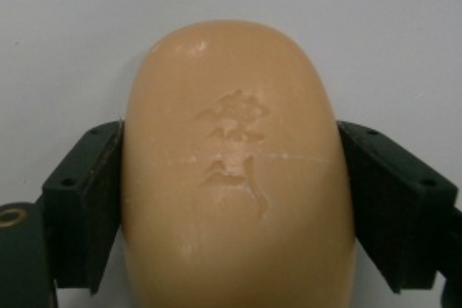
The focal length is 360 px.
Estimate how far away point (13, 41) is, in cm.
12.8
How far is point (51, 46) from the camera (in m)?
0.127
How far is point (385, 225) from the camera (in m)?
0.072
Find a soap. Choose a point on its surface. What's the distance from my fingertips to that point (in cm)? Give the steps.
Where the fingertips would meet: at (222, 149), depth: about 11.4 cm
Soap: at (238, 215), depth: about 6.9 cm
Ahead = object depth - fingertip depth = 6.9 - 11.4 = -4.5 cm
Right of the fingertips: about -0.1 cm
Down from the fingertips: about 1.0 cm
Distance = sqrt(ahead^2 + right^2 + down^2) = sqrt((-4.5)^2 + (-0.1)^2 + 1.0^2) = 4.6 cm
